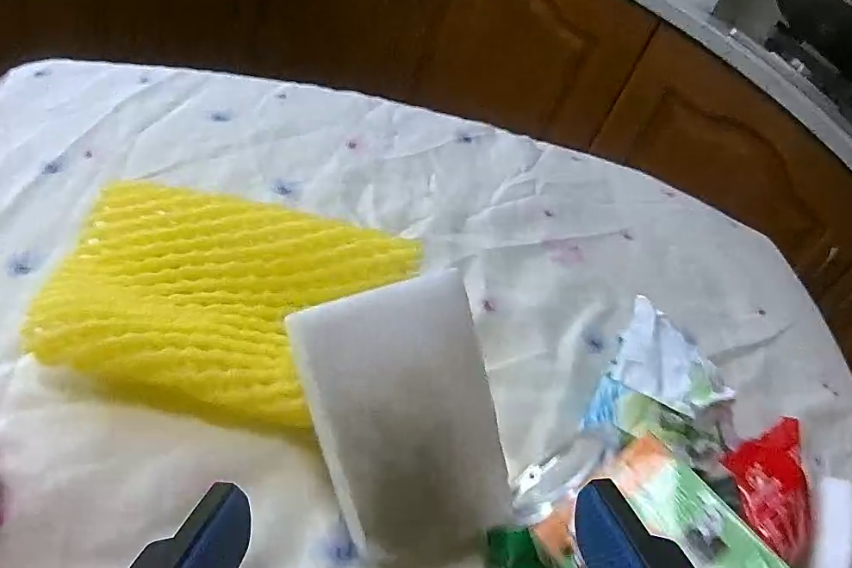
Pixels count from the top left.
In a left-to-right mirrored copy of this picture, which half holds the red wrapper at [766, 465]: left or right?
Left.
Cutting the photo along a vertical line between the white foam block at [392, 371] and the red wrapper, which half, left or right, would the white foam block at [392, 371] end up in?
Left.
